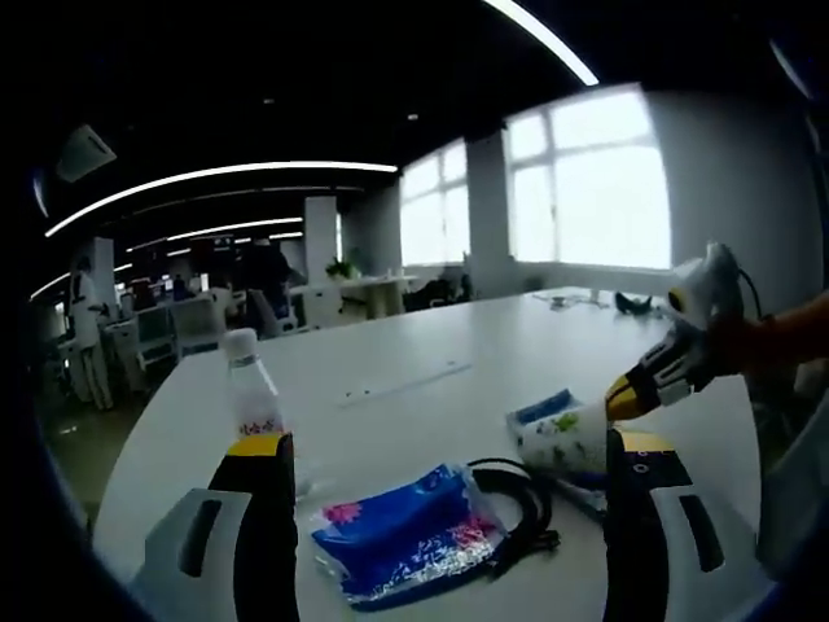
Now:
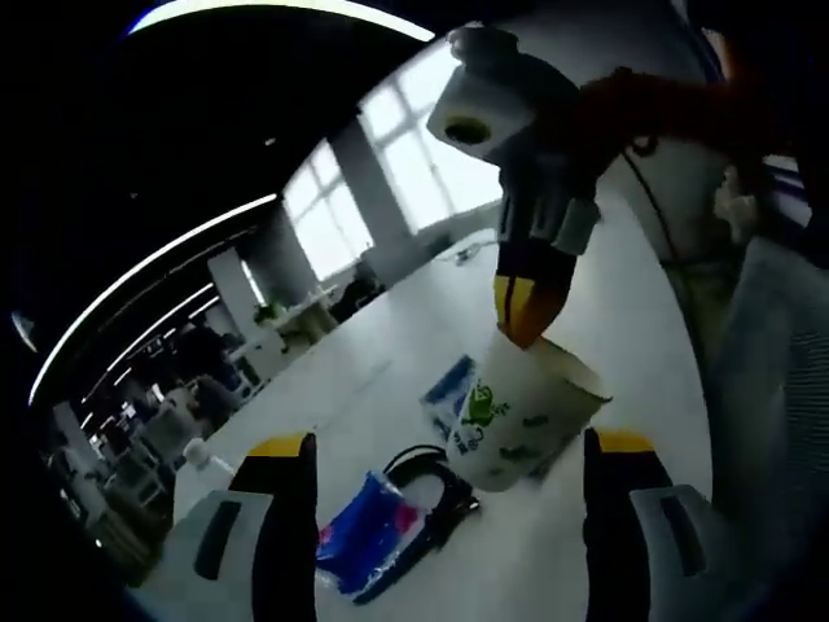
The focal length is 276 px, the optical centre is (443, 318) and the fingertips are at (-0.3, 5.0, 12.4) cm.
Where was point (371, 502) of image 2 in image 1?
[446, 500]
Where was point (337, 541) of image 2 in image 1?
[368, 527]
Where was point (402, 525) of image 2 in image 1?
[467, 538]
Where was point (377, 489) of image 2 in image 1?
[460, 485]
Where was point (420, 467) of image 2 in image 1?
[499, 483]
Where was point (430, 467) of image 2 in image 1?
[511, 487]
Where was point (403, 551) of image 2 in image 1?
[456, 567]
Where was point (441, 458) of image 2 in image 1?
[522, 481]
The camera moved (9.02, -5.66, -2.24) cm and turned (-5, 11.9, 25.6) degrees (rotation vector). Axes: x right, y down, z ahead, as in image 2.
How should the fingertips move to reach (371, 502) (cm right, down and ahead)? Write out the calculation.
Same point in image 1: (446, 500)
Lens distortion: too large to triangulate
Depth by eye ≈ 21.1 cm
Right of the camera ≈ -6.8 cm
Down from the camera ≈ 17.3 cm
From the fingertips = (right, down, depth) − fingertips = (-6.8, 17.3, 21.1) − (-0.3, 5.0, 12.4) = (-6.5, 12.3, 8.7) cm
Is that point where the fingertips would close? no
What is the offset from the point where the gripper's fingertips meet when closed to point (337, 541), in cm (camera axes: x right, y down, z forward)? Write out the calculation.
Same point in image 1: (368, 527)
Lens distortion: too large to triangulate
Depth by eye ≈ 18.8 cm
Right of the camera ≈ -10.3 cm
Down from the camera ≈ 21.7 cm
From the fingertips = (right, down, depth) − fingertips = (-10.3, 21.7, 18.8) − (-0.3, 5.0, 12.4) = (-10.0, 16.7, 6.4) cm
Is that point where the fingertips would close? no
